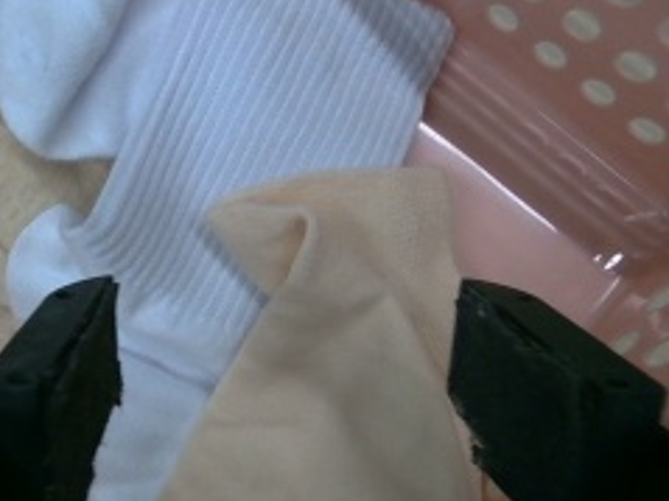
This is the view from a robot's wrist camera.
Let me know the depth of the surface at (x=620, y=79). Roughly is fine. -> 16 centimetres
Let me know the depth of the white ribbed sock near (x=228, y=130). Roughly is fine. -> 16 centimetres
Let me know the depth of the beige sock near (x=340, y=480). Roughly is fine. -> 15 centimetres
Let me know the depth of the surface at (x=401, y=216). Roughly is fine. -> 16 centimetres
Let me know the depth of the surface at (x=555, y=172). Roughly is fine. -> 18 centimetres
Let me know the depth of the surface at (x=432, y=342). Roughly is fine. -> 16 centimetres
